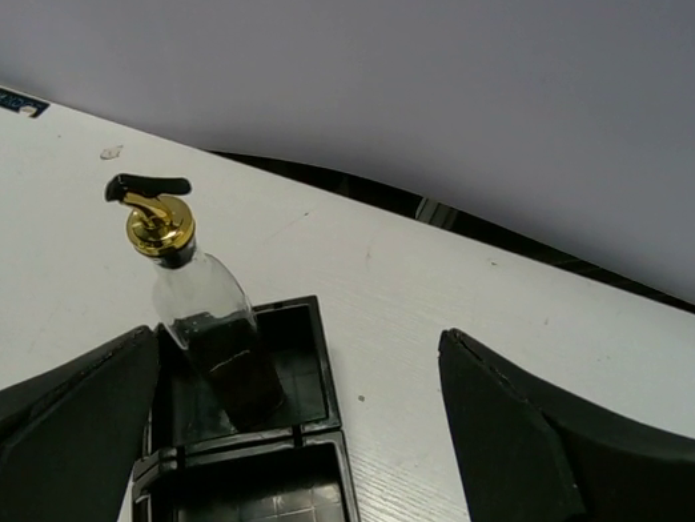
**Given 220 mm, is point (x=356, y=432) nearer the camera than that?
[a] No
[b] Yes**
a

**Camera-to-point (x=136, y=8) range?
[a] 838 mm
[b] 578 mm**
b

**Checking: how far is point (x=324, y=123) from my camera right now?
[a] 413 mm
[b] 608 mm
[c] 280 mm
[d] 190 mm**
b

